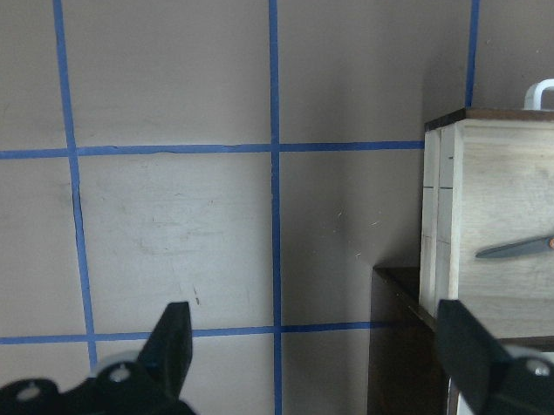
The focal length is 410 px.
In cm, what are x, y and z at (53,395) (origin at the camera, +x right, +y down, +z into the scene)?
(-5.1, 4.3, 9.4)

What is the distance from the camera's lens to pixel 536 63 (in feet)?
1.581

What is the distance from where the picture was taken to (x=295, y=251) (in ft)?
1.676

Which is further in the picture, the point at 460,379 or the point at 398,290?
the point at 398,290

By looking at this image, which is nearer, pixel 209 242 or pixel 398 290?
pixel 398 290

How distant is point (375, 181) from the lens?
50.0 centimetres

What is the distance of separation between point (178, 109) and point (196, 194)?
101mm

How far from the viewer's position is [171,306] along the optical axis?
0.453ft

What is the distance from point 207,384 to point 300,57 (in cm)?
42.9

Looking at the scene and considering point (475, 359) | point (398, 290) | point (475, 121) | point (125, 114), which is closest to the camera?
point (475, 359)

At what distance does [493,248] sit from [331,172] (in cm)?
19.5

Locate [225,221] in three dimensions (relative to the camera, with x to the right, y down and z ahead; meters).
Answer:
(-0.063, 0.016, 0.499)

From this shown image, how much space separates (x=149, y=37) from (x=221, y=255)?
10.42 inches

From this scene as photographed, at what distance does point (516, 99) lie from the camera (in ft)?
1.605

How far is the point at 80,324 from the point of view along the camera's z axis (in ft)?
1.685

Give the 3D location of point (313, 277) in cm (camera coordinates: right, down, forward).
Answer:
(4.7, 8.9, 51.8)

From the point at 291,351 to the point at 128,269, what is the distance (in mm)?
233

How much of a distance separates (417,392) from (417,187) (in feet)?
0.776

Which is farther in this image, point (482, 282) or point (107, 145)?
point (107, 145)

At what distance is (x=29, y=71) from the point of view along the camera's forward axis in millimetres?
457

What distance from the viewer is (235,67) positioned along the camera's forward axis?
46.7 centimetres

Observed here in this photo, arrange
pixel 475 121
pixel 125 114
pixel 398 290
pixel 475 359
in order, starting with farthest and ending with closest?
1. pixel 125 114
2. pixel 398 290
3. pixel 475 121
4. pixel 475 359

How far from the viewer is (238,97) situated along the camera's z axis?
47.3 centimetres
